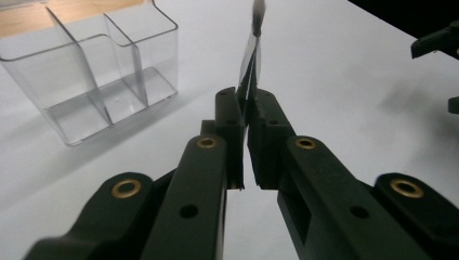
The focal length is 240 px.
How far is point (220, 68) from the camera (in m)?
0.318
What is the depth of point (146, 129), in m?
0.245
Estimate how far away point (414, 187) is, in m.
0.062
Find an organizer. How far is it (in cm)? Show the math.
Position in the image: (91, 66)
Edge pixels: (24, 90), (167, 17)
Span in the image = sqrt((167 - 24)^2 + (90 - 17)^2) = 161 px
Real span ≈ 12.8 cm
Depth = focal length * real span / span in the image = 240 * 12.8 / 161 = 19.1 cm
